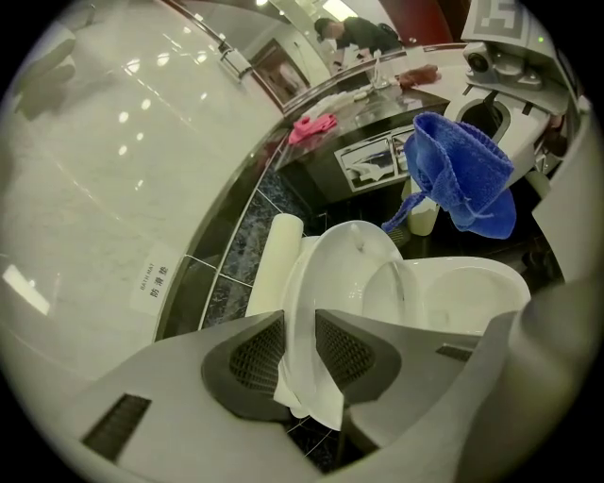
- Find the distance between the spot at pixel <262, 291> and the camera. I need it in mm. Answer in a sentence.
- Seen from the camera, the spot at pixel <262, 291> lies at a depth of 259 mm.
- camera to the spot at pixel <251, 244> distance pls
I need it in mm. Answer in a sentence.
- The camera sees the spot at pixel <251, 244> at a depth of 310 mm.
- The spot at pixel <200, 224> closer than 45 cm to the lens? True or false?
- True
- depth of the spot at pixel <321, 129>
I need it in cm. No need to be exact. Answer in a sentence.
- From the viewpoint of this photo, the spot at pixel <321, 129> is 40 cm away.
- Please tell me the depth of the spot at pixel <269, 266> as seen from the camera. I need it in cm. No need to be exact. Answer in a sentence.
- Seen from the camera, the spot at pixel <269, 266> lies at a depth of 28 cm.
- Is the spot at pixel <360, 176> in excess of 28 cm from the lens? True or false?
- True
